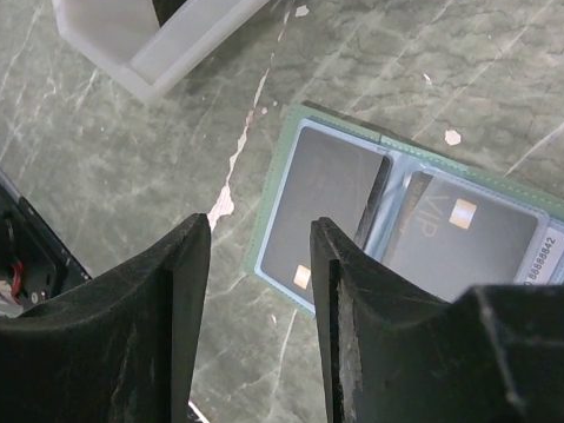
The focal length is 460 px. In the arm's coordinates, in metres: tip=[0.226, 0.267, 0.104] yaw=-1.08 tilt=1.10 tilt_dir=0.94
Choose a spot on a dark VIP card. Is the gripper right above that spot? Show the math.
Dark VIP card: at (458, 237)
Going straight down, the gripper lands at: (393, 212)
Error right in the image ≈ 0.029 m
Error up in the image ≈ -0.010 m
Image right, in the arm's axes = (cos(yaw), sin(yaw)) = (cos(-1.08), sin(-1.08)) = (0.471, -0.882)
Image up, in the arm's axes = (-sin(yaw), cos(yaw)) = (0.882, 0.471)
Move = error right × image right + error up × image up = 0.029 × (0.471, -0.882) + (-0.010) × (0.882, 0.471) = (0.005, -0.030) m
Goal = tip + move = (0.226, 0.267) + (0.005, -0.030) = (0.231, 0.237) m
Length of the move = √(0.005² + (-0.030)²) = 0.030 m
Lined up (within 0.02 m)? 0.030 ≥ 0.02, so no
